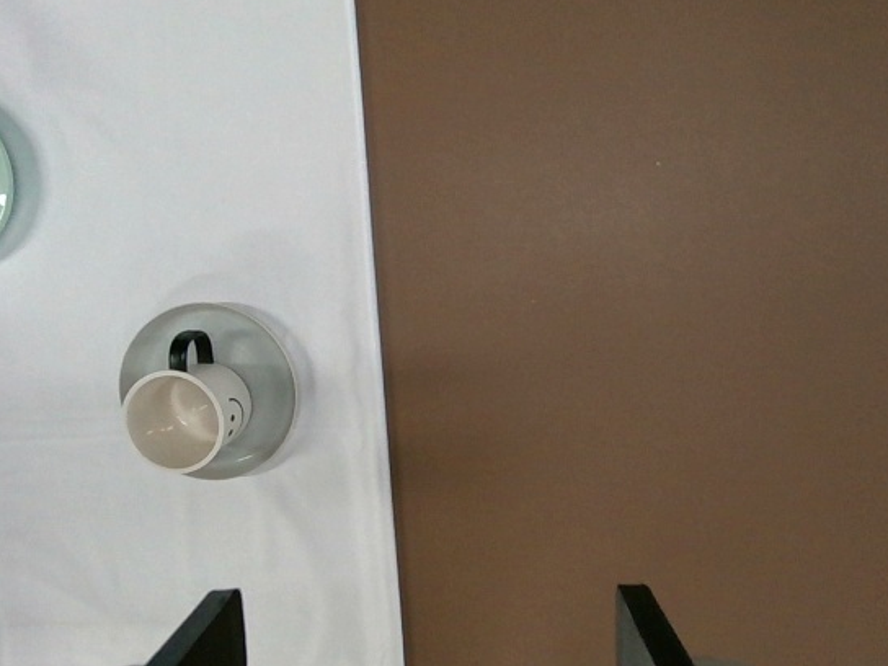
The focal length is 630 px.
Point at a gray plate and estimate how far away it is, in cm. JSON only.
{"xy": [245, 345], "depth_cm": 64.6}
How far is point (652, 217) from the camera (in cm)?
61.4
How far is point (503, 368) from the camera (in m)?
0.643
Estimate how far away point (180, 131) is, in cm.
61.9
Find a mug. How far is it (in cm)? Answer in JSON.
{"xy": [186, 410], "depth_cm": 65.9}
